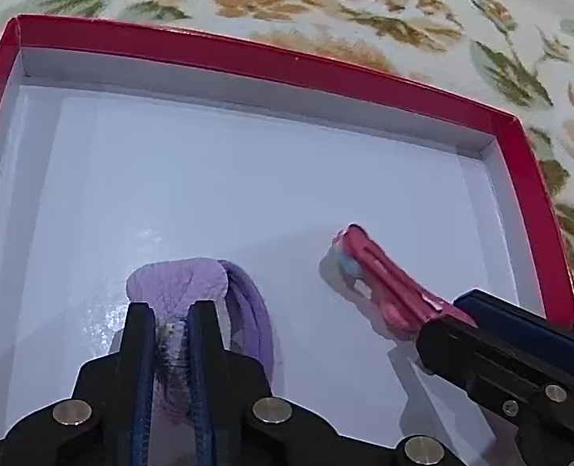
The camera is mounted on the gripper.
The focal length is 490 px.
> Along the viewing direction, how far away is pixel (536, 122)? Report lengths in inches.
Around 10.2 inches
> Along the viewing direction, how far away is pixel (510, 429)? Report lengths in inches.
Around 6.5 inches
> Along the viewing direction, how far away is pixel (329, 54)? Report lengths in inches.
Around 9.0 inches
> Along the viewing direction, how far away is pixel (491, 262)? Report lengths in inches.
Around 7.8 inches
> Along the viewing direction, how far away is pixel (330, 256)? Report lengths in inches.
Around 6.6 inches
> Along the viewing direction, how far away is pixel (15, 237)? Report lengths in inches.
Around 5.0 inches
